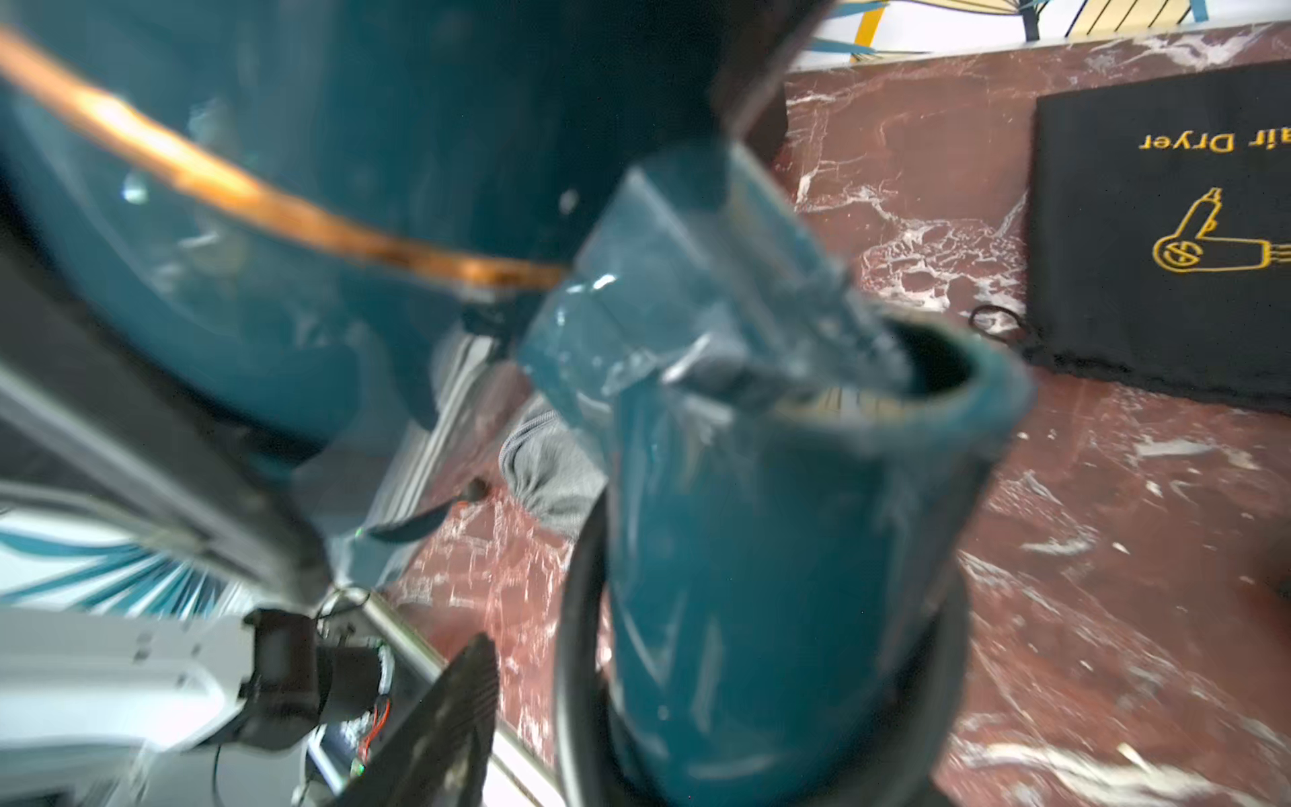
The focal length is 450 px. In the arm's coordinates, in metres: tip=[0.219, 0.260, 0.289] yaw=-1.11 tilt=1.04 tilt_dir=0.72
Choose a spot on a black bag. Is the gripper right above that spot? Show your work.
Black bag: pixel (1158, 276)
Going straight down, the gripper lands at: (796, 672)
Offset right in the picture ~ 0.276 m
Offset up in the picture ~ 0.218 m
Picture right, in the arm's axes = (cos(yaw), sin(yaw)) = (cos(-1.11), sin(-1.11)) = (0.445, -0.896)
Picture up, in the arm's axes = (-sin(yaw), cos(yaw)) = (0.896, 0.445)
Move = offset right * picture right + offset up * picture up = 0.276 * (0.445, -0.896) + 0.218 * (0.896, 0.445) = (0.318, -0.150) m
Goal = tip + move = (0.219, 0.260) + (0.318, -0.150) = (0.537, 0.110) m
Length of the move = sqrt(0.318**2 + (-0.150)**2) = 0.352 m
Lined up (within 0.02 m)? 0.352 >= 0.02, so no
